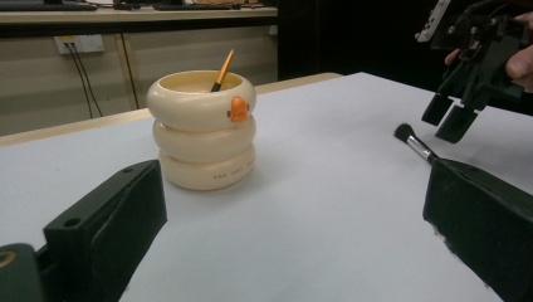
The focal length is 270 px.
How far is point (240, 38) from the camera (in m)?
1.674
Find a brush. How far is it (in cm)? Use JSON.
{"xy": [414, 144], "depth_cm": 35.6}
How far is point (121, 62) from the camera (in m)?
1.319
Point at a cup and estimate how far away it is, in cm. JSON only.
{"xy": [204, 128], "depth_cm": 23.4}
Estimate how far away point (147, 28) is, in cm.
99.2
